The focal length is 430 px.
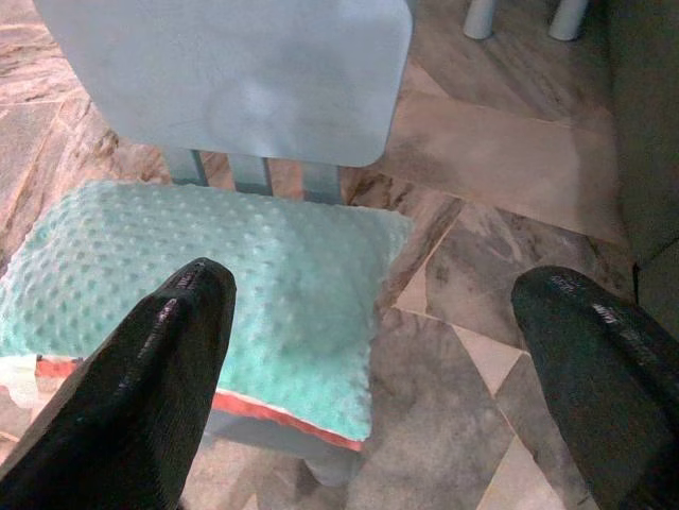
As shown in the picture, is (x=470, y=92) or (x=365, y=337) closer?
(x=365, y=337)

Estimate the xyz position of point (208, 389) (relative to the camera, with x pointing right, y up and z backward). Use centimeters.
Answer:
(-2.6, -2.8, -8.7)

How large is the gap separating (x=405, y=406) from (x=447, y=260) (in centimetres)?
32.5

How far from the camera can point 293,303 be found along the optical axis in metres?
0.396

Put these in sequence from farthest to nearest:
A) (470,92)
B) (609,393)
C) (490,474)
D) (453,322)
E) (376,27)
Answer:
(470,92) → (453,322) → (490,474) → (376,27) → (609,393)

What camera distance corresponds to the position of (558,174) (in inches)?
40.73

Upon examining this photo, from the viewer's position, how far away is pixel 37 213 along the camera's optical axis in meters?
1.108

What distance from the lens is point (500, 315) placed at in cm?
88.3

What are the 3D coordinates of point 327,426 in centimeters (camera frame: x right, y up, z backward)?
(-1.0, -15.5, -37.7)

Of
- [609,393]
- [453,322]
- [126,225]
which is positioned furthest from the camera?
[453,322]

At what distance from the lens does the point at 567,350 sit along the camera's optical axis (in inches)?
3.23

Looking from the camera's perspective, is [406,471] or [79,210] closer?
[79,210]

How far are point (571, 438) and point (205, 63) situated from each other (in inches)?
17.63

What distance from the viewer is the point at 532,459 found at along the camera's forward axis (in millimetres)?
745

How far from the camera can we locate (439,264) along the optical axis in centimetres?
94.9

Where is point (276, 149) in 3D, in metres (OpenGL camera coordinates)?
(-0.072, 0.114, -0.495)

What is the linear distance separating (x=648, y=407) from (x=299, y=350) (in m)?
0.333

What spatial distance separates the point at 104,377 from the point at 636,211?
1021 millimetres

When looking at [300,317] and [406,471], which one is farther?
[406,471]

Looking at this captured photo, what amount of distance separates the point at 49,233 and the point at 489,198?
87.2 centimetres

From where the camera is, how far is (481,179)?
105.0 cm

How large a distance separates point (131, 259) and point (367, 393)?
0.272 m

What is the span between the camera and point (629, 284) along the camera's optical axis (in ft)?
2.917
